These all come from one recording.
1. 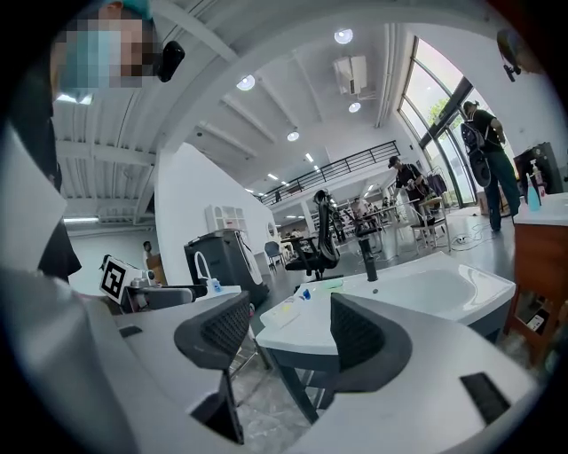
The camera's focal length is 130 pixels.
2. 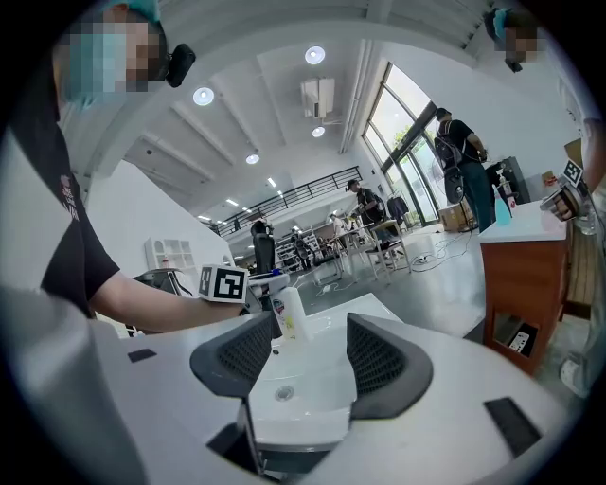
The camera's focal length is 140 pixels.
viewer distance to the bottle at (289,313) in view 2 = 0.3m
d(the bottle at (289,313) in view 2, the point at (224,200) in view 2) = 8.2m
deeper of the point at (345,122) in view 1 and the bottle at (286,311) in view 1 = the point at (345,122) in view 1
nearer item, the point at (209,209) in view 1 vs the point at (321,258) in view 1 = the point at (321,258) in view 1
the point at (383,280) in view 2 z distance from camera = 1.7m
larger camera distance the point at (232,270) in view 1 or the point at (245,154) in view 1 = the point at (245,154) in view 1
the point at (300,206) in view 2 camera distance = 6.3m
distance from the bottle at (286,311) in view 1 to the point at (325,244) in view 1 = 1.1m
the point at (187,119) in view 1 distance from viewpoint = 1.1m
